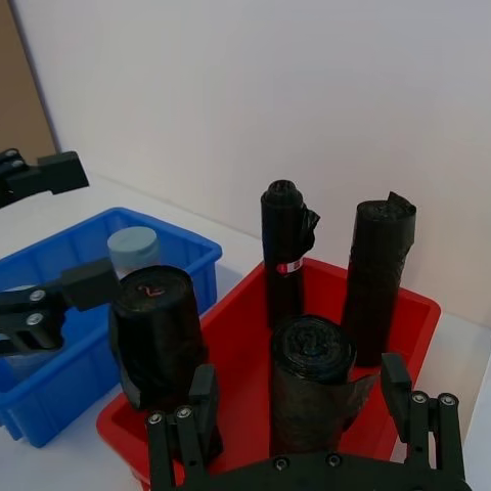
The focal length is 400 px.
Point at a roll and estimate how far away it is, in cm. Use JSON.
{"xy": [384, 234], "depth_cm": 30.8}
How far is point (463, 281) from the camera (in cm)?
43.1
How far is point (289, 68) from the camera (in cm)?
42.9
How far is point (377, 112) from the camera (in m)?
0.397
